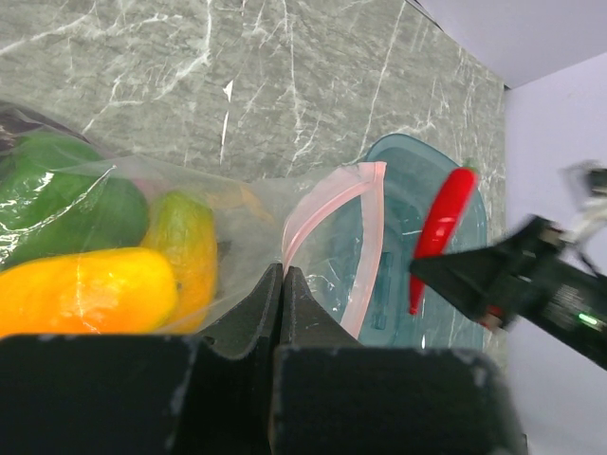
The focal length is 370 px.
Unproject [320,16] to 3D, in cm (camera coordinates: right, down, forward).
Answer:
(2.4, -28.6, 49.3)

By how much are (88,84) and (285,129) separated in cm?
20.7

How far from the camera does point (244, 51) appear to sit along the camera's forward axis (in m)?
0.420

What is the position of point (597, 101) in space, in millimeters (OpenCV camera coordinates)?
(547, -237, 679)

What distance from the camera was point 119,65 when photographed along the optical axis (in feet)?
1.115

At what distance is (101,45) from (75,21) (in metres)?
0.026

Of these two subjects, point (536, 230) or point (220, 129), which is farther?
point (220, 129)

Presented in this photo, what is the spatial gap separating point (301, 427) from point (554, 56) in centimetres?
90.8

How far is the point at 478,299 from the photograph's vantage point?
313mm

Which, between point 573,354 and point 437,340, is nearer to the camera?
point 437,340

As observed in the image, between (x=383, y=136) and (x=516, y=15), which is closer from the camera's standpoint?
(x=383, y=136)

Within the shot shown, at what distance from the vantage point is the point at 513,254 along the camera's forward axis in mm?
292

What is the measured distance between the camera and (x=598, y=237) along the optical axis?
0.644 meters

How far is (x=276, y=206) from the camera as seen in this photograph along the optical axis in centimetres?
41.5

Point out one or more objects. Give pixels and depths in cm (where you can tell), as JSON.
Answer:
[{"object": "zip-top bag", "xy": [238, 203], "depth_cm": 38.9}, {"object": "orange-yellow mango", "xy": [85, 288]}, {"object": "green pepper", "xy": [66, 199]}, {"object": "zipper", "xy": [370, 236]}]

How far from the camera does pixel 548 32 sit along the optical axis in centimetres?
65.8

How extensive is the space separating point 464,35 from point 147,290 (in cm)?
73.0

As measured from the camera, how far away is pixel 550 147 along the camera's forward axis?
2.399 feet
